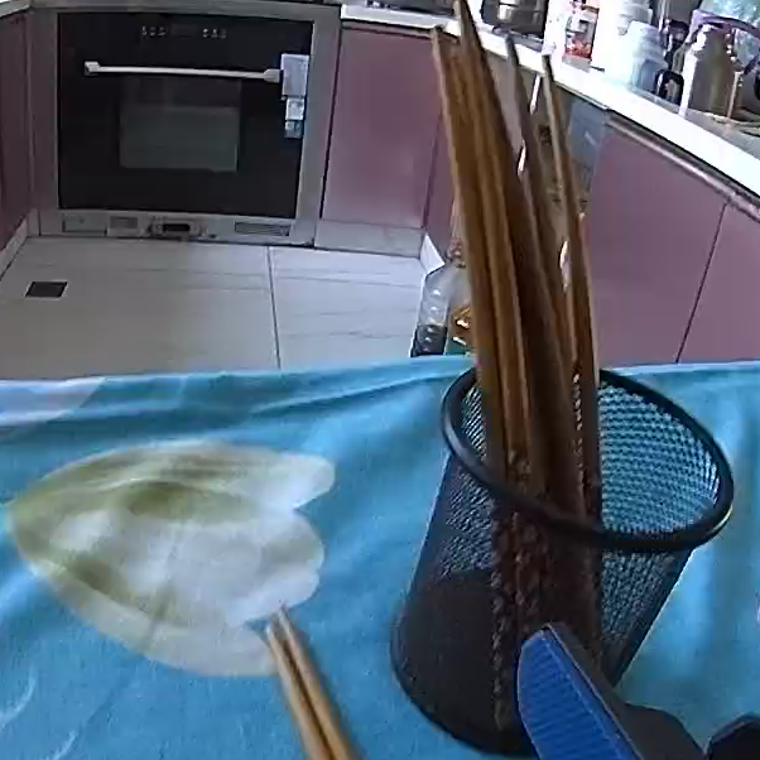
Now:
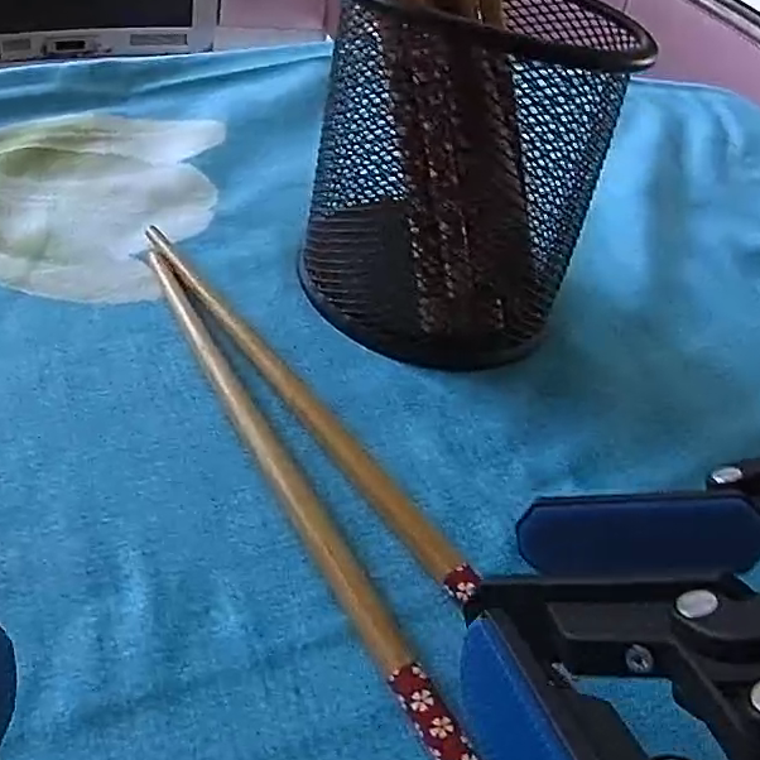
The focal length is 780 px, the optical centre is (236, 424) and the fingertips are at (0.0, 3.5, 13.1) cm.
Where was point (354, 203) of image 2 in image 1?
[449, 581]
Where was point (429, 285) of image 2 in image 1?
[505, 690]
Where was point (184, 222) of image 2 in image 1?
[293, 586]
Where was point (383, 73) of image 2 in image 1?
[487, 497]
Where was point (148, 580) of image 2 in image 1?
out of view
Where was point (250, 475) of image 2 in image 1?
out of view
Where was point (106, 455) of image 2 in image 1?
out of view
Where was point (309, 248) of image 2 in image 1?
[404, 630]
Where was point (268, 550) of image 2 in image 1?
out of view
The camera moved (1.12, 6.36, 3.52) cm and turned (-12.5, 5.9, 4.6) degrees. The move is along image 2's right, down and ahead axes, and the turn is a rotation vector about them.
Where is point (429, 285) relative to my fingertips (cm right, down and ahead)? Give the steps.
In image 1: (505, 690)
Lens distortion: too large to triangulate
Estimated depth ≈ 20.0 cm
Right of the camera ≈ 5.1 cm
Down from the camera ≈ -3.7 cm
Offset = (right, down, depth) - fingertips = (5.1, -3.7, 20.0) - (0.0, 3.5, 13.1) = (5.1, -7.2, 6.9) cm
Between the fingers? no
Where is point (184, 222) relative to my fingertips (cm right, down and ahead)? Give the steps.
In image 1: (293, 586)
Lens distortion: small
Without the rotation = (293, 586) rotated by (12.5, -5.9, -4.6) degrees = (218, 412)
Disparity in y = 412 - 222 = 190 px
Pixels from centre = 412 - 424 = -12 px
Depth = (focal length * move down - pixels from centre * move ahead) / disparity = (780 * 6.36 - (-12) * 3.52) / 190 = (4960.8 - (-42.24)) / 190 = 5003.04 / 190 = 26.3 cm
Right of the camera ≈ -1.8 cm
Down from the camera ≈ -7.0 cm
Offset = (right, down, depth) - fingertips = (-1.8, -7.0, 26.3) - (0.0, 3.5, 13.1) = (-1.8, -10.5, 13.2) cm
Between the fingers? no
